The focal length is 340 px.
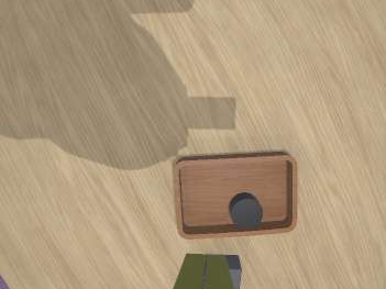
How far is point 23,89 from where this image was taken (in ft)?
1.29

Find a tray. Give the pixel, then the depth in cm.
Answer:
(229, 181), 39.8 cm

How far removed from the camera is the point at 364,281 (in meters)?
0.41

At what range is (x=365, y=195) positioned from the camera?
1.309 ft

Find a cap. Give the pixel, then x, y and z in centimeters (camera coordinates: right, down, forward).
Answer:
[245,211], at (5.9, 7.6, 37.1)

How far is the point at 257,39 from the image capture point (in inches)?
15.02

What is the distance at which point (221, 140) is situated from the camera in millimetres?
396
